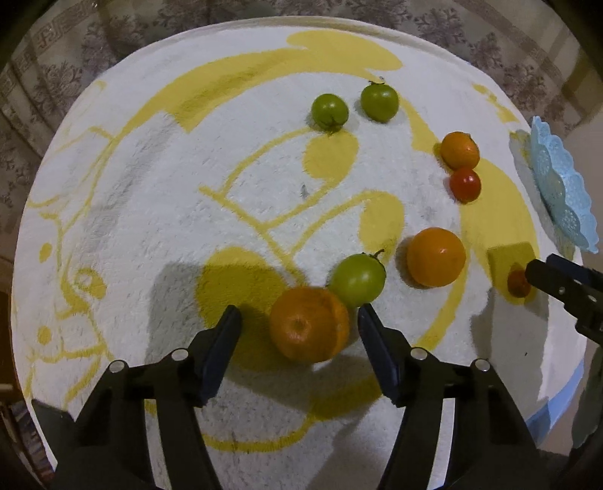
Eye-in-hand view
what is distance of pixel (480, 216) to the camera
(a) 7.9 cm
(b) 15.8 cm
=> (b) 15.8 cm
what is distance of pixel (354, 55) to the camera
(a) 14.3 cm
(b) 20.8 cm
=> (b) 20.8 cm
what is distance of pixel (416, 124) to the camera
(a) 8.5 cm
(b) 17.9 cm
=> (b) 17.9 cm
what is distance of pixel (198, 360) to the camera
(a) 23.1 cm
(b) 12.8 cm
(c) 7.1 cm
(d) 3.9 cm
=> (c) 7.1 cm
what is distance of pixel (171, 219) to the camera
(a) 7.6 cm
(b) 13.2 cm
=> (b) 13.2 cm
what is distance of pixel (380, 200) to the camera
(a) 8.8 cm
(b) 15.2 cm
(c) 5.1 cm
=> (b) 15.2 cm
